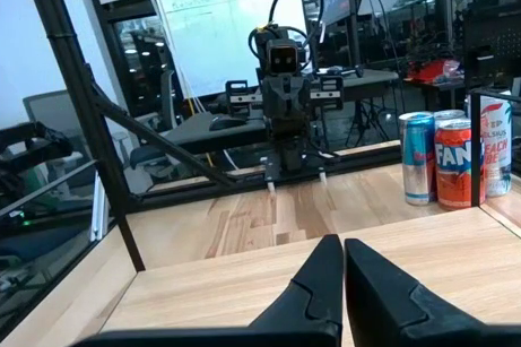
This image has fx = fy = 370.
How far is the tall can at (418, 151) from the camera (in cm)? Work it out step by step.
True size ≈ 14.0 cm
Endpoints: (416, 113), (422, 205)
Size in the image = sqrt((422 - 416)^2 + (205 - 113)^2) = 92 px
Depth = focal length * true size / size in the image = 370 * 14.0 / 92 = 56.3 cm
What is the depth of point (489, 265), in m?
0.332
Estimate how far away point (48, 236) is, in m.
0.760
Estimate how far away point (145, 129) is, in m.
0.717
